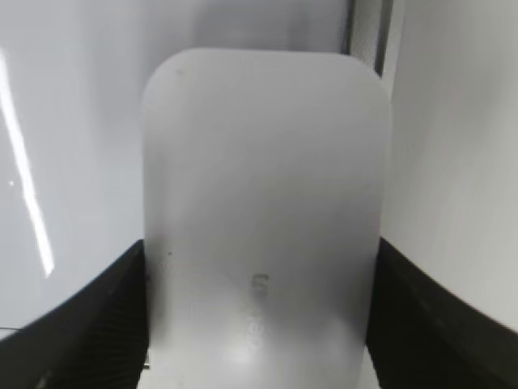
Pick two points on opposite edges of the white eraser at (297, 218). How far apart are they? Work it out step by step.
True size ≈ 6.0 cm
Endpoints: (145, 218), (380, 218)
Size in pixels = 380 - 145 = 235 px
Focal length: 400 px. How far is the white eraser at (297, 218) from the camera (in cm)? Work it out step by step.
Depth = focal length · true size / size in pixels = 400 · 6.0 / 235 = 10.2 cm
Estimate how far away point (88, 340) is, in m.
0.07
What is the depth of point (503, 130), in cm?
16.2
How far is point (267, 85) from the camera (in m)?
0.10
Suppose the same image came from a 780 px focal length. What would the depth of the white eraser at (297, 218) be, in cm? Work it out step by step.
Depth = focal length · true size / size in pixels = 780 · 6.0 / 235 = 19.9 cm
